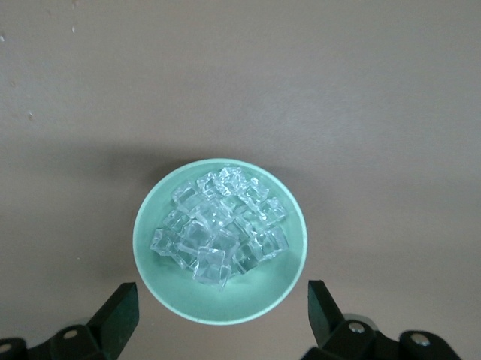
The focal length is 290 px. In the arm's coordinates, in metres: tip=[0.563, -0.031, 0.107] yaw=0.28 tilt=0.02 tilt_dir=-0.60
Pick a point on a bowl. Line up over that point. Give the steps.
Bowl: pixel (251, 294)
Going straight down, the gripper lands at: (227, 237)
Gap right in the picture ≈ 0.020 m
Gap up in the picture ≈ -0.047 m
Picture right, in the arm's axes = (cos(yaw), sin(yaw)) = (cos(0.28), sin(0.28)) = (0.961, 0.276)
Picture up, in the arm's axes = (-sin(yaw), cos(yaw)) = (-0.276, 0.961)
Move = gap right · picture right + gap up · picture up = 0.020 · (0.961, 0.276) + (-0.047) · (-0.276, 0.961) = (0.032, -0.040) m
Target = tip + move = (0.563, -0.031) + (0.032, -0.040) = (0.595, -0.071) m
Length of the move = √(0.032² + (-0.040)²) = 0.051 m
Lined up before moving (within 0.02 m)? 0.051 ≥ 0.02, so no
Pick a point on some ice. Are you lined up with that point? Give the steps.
Ice: pixel (176, 219)
Going straight down, the gripper lands at: (227, 237)
Gap right in the picture ≈ -0.043 m
Gap up in the picture ≈ 0.017 m
Picture right, in the arm's axes = (cos(yaw), sin(yaw)) = (cos(0.28), sin(0.28)) = (0.961, 0.276)
Picture up, in the arm's axes = (-sin(yaw), cos(yaw)) = (-0.276, 0.961)
Move = gap right · picture right + gap up · picture up = -0.043 · (0.961, 0.276) + 0.017 · (-0.276, 0.961) = (-0.046, 0.004) m
Target = tip + move = (0.563, -0.031) + (-0.046, 0.004) = (0.517, -0.027) m
Length of the move = √((-0.046)² + 0.004²) = 0.046 m
Lined up (within 0.02 m)? 0.046 ≥ 0.02, so no
